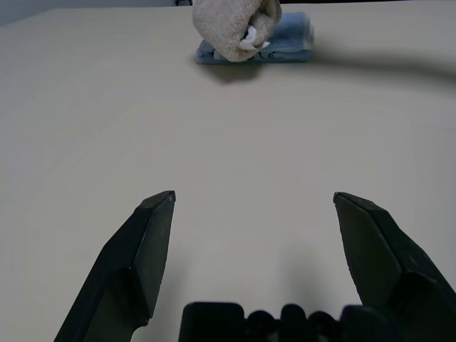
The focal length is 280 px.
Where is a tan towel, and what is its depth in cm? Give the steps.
Position in the image: (222, 21)
Edges: (198, 30), (273, 30)
Span in pixels = 273 - 198 = 75 px
Physical span ~ 9.9 cm
Depth = focal length * physical span / span in pixels = 280 * 9.9 / 75 = 37.0 cm
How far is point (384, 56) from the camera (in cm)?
42.3
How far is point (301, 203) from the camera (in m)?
0.223
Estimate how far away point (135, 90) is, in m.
0.424
